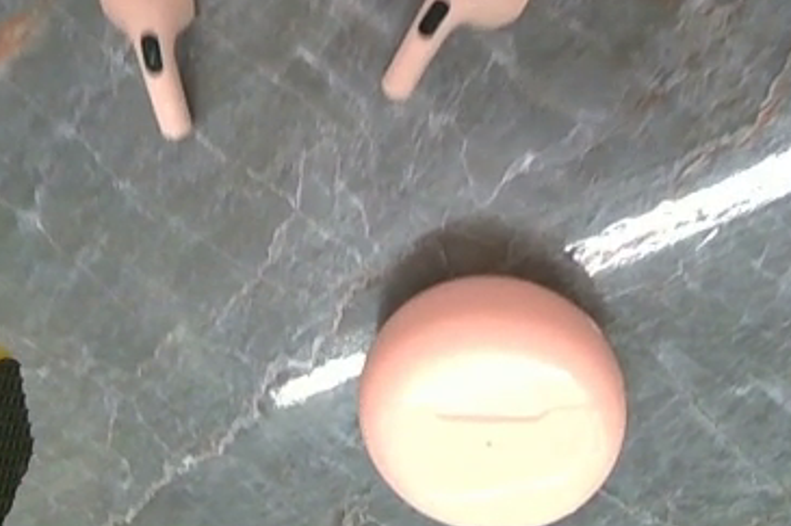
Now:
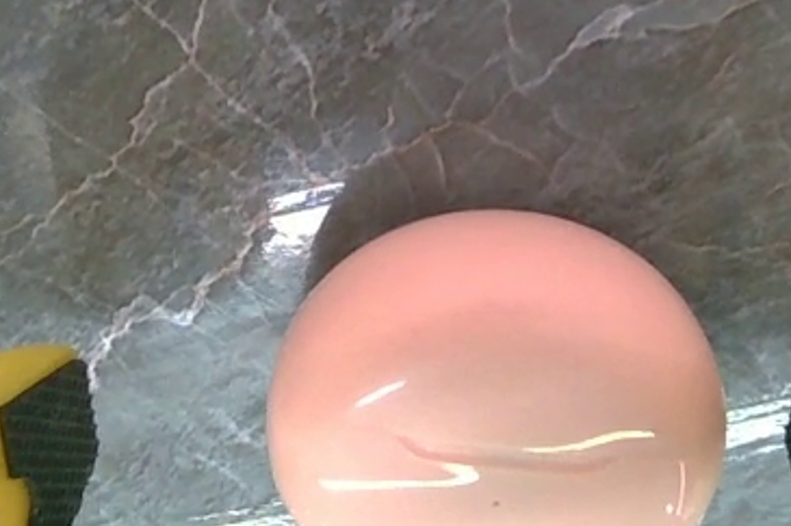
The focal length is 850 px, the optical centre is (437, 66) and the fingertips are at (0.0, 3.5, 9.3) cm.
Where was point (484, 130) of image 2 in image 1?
[464, 231]
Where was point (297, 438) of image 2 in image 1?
[376, 418]
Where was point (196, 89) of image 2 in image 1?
[301, 227]
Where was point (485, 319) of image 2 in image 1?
[470, 336]
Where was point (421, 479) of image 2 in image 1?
[447, 435]
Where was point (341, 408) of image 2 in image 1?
[398, 396]
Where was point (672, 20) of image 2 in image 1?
[557, 158]
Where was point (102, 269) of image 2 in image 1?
[258, 340]
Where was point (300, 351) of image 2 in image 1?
[373, 371]
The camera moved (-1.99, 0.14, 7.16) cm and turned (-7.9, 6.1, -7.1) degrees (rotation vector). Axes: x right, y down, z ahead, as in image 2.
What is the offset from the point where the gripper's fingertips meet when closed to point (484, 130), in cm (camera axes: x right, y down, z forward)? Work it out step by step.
Match in image 1: (464, 231)
Lens distortion: small
Corrected for the turn = (464, 231) rotated by (7.9, -6.1, 7.1) degrees = (361, 109)
Disparity in x = 361 - 484 = -123 px
Pixels from centre = 361 - 437 = -76 px
Depth = (focal length * move right - pixels from centre * move ahead) / disparity = (850 * (-1.99) - (-76) * 7.16) / (-123) = (-1691.5 - (-544.16)) / (-123) = -1147.34 / (-123) = 9.3 cm
Right of the camera = (x - centre x) * depth / focal length = (484 - 437) * 9.3 / 850 = 0.5 cm
Down from the camera = (y - centre y) * depth / focal length = (130 - 66) * 9.3 / 850 = 0.7 cm
Offset = (right, down, depth) - fingertips = (0.5, 0.7, 9.3) - (0.0, 3.5, 9.3) = (0.5, -2.8, 0.0) cm
If I closed now, would that point be between the fingertips? no
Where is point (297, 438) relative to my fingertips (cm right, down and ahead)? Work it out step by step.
Match in image 1: (376, 418)
Lens distortion: small
Corrected for the turn = (376, 418) rotated by (7.9, -6.1, 7.1) degrees = (254, 277)
Disparity in y = 277 - 438 = -161 px
Pixels from centre = 277 - 66 = 211 px
Depth = (focal length * move down - pixels from centre * move ahead) / disparity = (850 * 0.14 - 211 * 7.16) / (-161) = (119 - 1510.76) / (-161) = -1391.76 / (-161) = 8.6 cm
Right of the camera = (x - centre x) * depth / focal length = (297 - 437) * 8.6 / 850 = -1.4 cm
Down from the camera = (y - centre y) * depth / focal length = (438 - 66) * 8.6 / 850 = 3.8 cm
Offset = (right, down, depth) - fingertips = (-1.4, 3.8, 8.6) - (0.0, 3.5, 9.3) = (-1.4, 0.3, -0.7) cm
If I closed now, would that point be between the fingertips? yes
